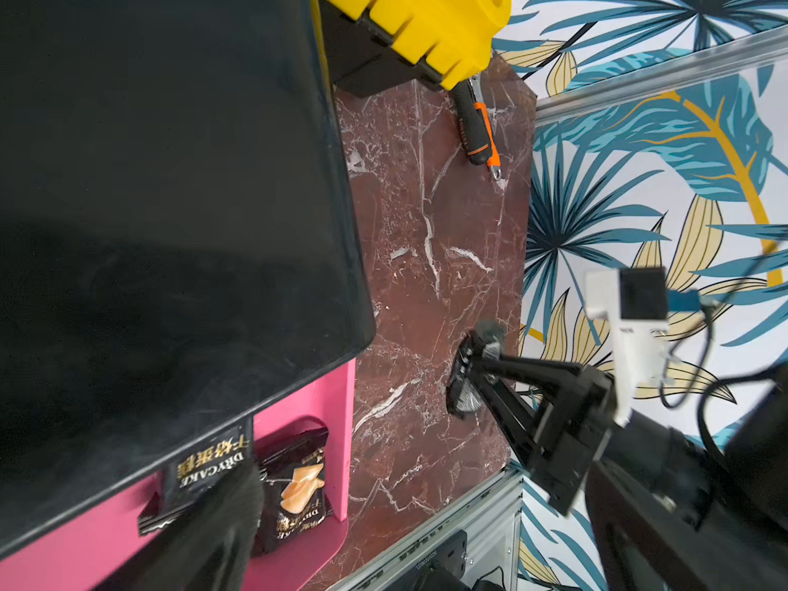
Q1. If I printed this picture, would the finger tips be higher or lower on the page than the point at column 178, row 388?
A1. Lower

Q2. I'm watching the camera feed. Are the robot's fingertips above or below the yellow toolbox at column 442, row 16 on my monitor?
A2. Below

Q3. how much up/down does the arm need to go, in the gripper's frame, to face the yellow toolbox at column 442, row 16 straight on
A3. Up by 0.134 meters

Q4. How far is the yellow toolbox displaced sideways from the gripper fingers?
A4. Right by 0.014 meters

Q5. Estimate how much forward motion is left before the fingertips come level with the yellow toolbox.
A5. 0.224 meters

